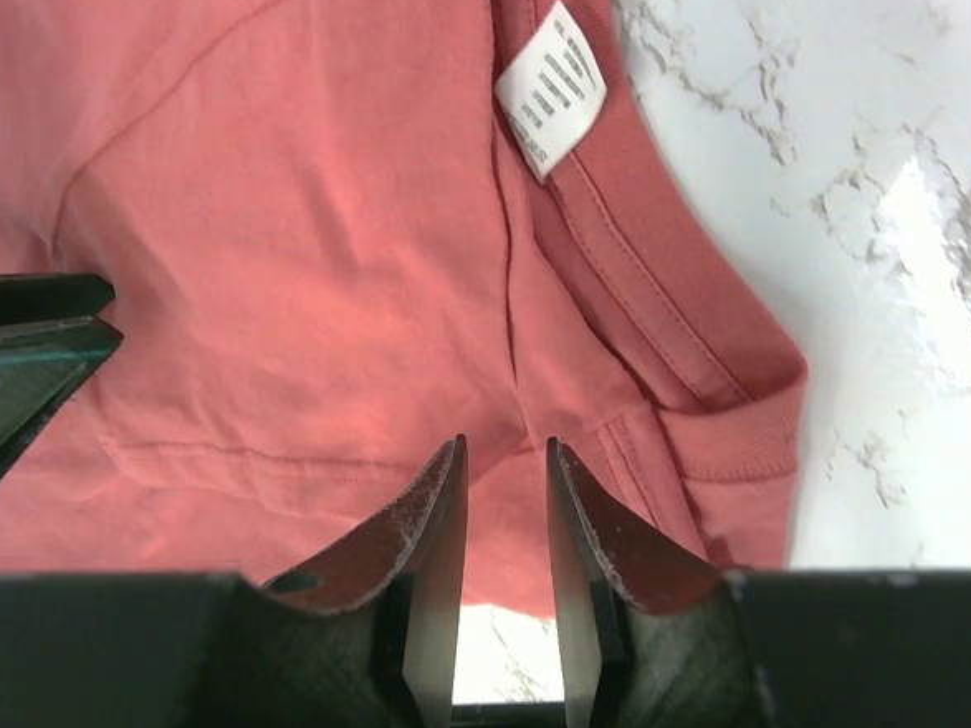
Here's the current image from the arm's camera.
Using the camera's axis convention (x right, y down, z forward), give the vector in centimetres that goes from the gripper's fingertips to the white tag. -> (1.1, -8.8, 1.0)
